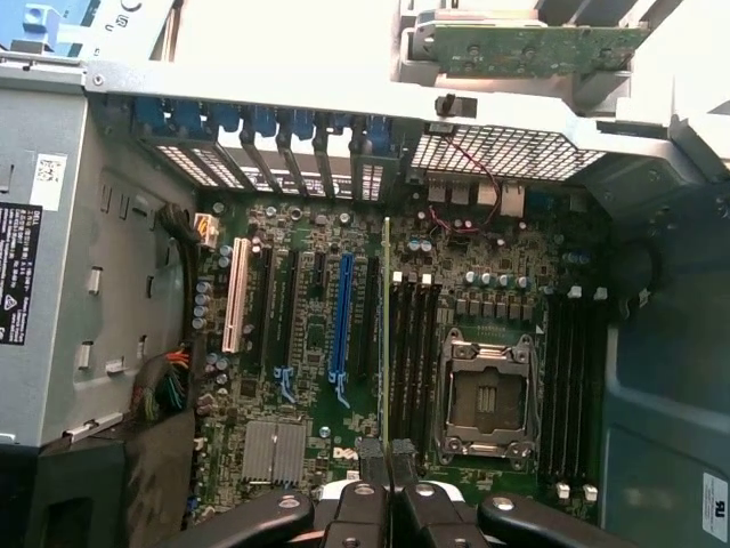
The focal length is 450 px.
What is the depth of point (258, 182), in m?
0.327
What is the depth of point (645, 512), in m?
0.290
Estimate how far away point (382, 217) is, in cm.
35.8
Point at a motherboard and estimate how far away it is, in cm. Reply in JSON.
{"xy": [437, 324], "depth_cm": 35.0}
